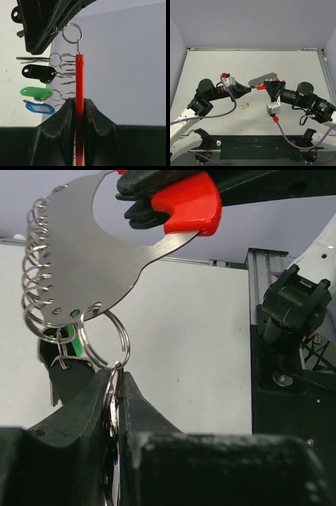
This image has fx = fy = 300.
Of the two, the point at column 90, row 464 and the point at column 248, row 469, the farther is the point at column 90, row 464.
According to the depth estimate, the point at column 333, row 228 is 0.45 meters from the camera.
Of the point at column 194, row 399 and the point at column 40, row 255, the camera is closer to the point at column 40, row 255.
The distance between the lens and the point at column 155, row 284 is 0.68 meters.
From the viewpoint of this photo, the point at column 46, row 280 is 0.12 meters away.
